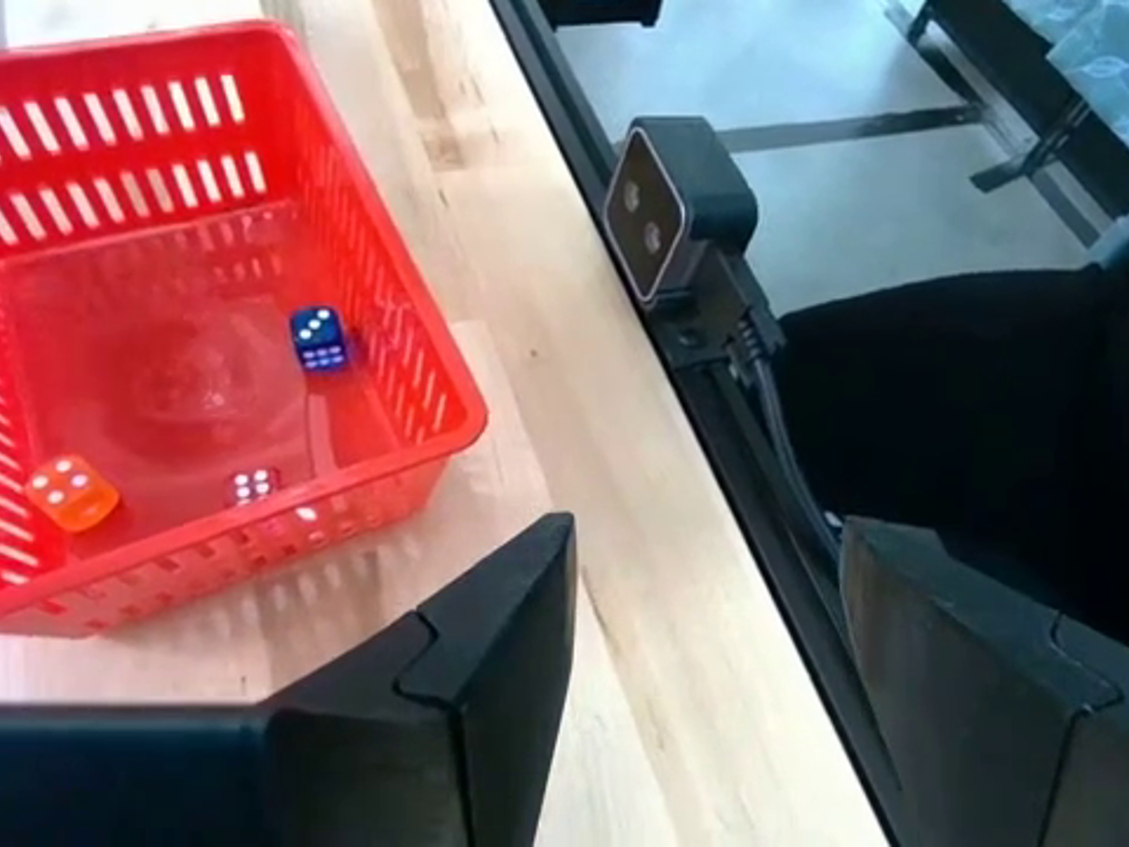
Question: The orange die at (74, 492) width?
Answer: Just about 1.9 centimeters.

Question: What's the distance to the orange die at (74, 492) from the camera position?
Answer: That's 18.6 centimeters.

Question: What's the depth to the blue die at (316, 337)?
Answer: Depth: 22.0 centimeters.

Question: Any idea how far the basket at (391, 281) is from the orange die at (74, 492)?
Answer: Straight line: 9.3 centimeters.

